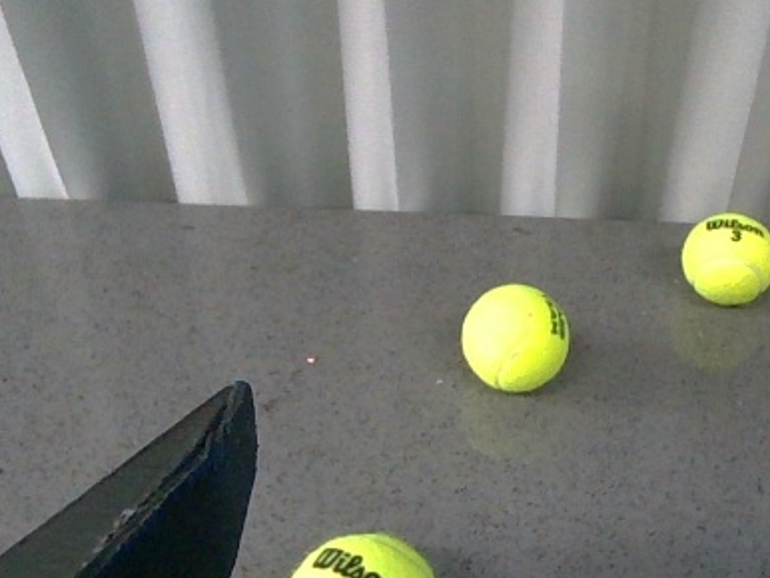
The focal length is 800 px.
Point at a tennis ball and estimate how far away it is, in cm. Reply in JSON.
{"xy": [513, 327], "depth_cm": 47.5}
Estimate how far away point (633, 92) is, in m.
0.663
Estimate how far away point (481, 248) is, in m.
0.659
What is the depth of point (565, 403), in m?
0.501
